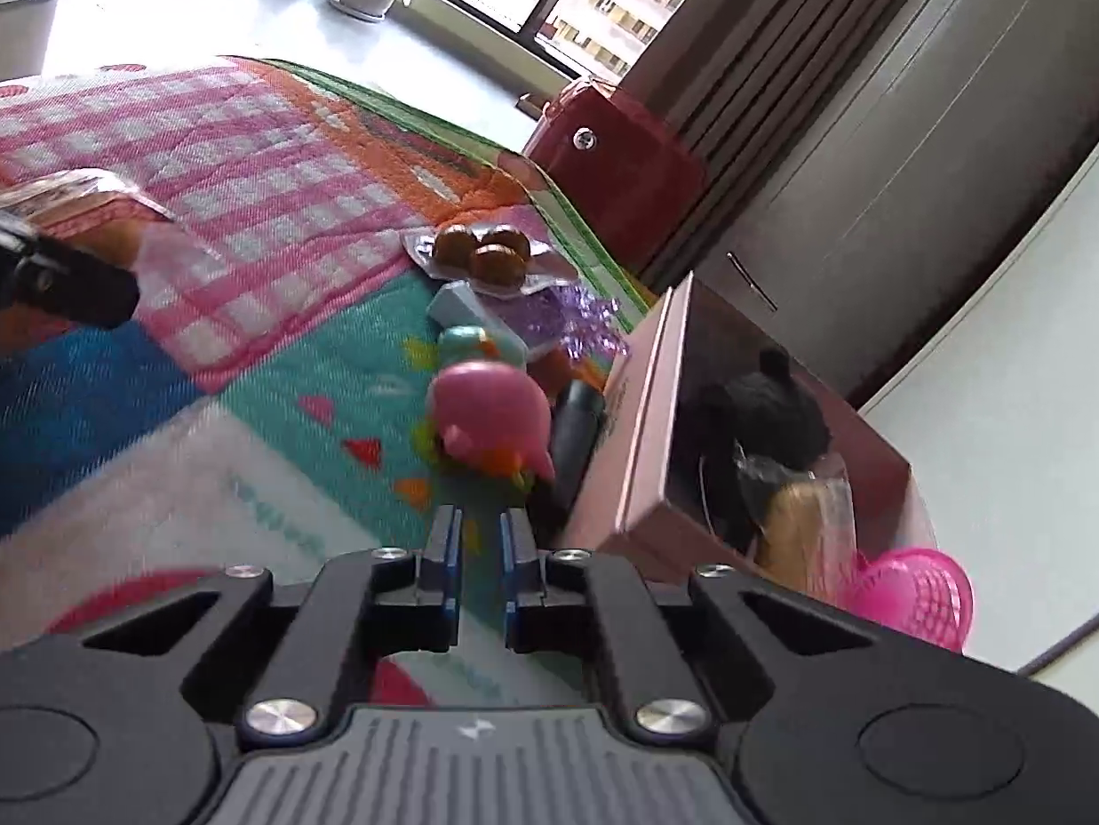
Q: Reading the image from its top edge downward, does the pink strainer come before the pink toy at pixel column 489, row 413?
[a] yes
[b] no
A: [b]
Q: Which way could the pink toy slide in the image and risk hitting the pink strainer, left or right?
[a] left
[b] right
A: [b]
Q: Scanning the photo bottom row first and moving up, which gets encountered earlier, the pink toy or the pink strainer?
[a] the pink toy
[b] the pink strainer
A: [b]
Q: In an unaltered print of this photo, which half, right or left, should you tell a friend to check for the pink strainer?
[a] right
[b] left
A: [a]
